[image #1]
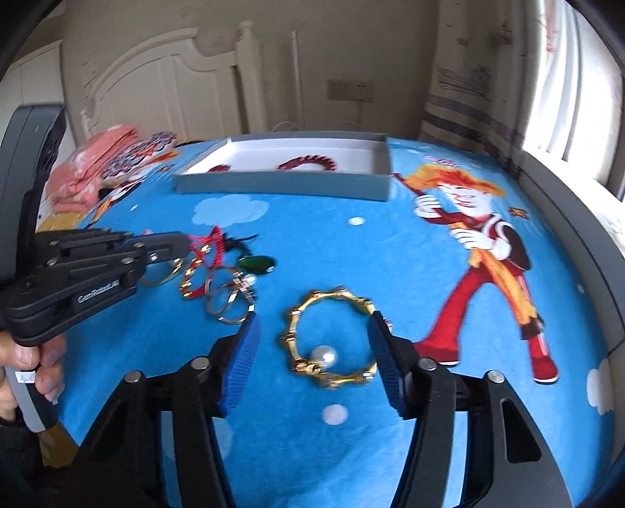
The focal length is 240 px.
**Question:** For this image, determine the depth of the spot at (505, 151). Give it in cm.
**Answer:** 32.5 centimetres

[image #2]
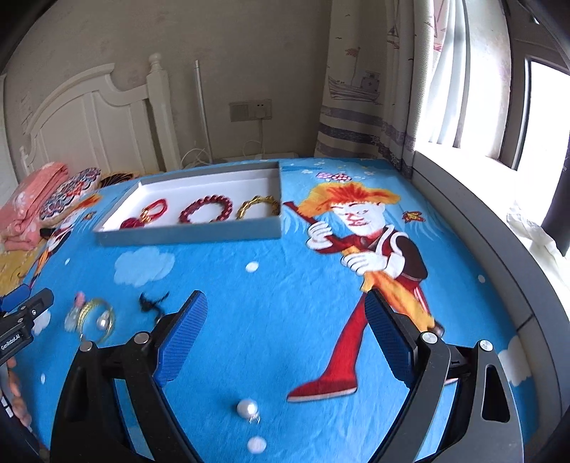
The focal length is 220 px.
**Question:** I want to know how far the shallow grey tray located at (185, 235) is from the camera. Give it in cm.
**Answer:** 24.9 centimetres

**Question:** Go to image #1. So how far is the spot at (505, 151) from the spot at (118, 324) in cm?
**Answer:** 63.2 centimetres

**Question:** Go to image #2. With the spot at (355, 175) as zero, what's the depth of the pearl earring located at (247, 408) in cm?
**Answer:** -28.3 centimetres

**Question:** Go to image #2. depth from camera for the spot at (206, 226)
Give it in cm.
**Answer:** 24.1 centimetres

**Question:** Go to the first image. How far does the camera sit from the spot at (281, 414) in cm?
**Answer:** 11.3 centimetres

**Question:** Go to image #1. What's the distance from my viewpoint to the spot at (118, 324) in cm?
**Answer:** 15.5 centimetres

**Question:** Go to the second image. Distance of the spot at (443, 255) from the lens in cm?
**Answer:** 22.5 centimetres

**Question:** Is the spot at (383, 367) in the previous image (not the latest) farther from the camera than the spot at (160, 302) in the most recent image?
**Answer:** No

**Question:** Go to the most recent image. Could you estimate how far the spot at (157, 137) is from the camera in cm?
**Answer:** 81.6 centimetres

